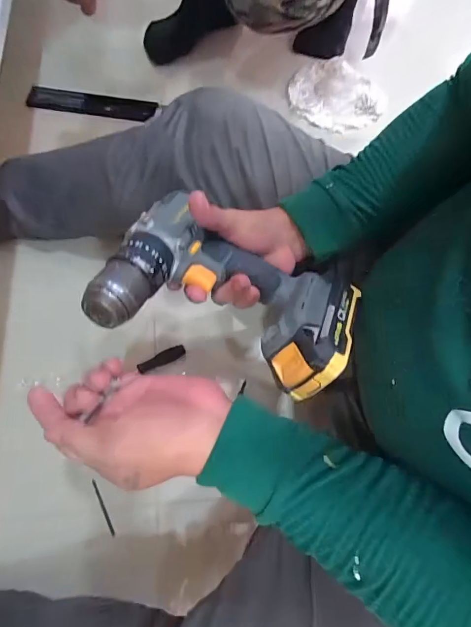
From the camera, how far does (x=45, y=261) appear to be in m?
0.610

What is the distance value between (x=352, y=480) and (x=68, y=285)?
1.753ft

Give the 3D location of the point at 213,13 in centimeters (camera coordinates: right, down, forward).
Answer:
(-4.7, -62.8, 78.0)

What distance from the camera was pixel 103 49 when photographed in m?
0.769

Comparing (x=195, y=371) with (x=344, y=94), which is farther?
(x=344, y=94)

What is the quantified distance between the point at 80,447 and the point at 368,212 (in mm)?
329

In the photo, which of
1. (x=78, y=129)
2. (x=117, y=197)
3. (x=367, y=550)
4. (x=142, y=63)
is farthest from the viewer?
(x=142, y=63)

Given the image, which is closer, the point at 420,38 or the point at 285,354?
the point at 285,354

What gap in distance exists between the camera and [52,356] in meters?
0.613

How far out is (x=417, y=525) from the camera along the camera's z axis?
9.90 inches

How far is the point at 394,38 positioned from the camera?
1.025 meters

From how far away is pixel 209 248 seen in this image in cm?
34.8

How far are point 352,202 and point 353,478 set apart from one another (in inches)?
10.10

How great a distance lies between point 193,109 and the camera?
0.441 m

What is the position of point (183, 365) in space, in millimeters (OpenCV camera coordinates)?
(-79, 79, 563)

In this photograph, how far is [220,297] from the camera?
14.27 inches

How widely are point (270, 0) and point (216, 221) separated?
13.99 inches

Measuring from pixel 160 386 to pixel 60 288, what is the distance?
40.1 centimetres

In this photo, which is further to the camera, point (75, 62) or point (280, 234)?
point (75, 62)

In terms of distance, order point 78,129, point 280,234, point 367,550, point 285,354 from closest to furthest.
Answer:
point 367,550 → point 285,354 → point 280,234 → point 78,129

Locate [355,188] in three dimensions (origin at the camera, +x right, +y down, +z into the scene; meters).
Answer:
(0.120, -0.125, 0.373)

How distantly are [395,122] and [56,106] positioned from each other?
0.664 m

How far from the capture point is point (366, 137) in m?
0.733
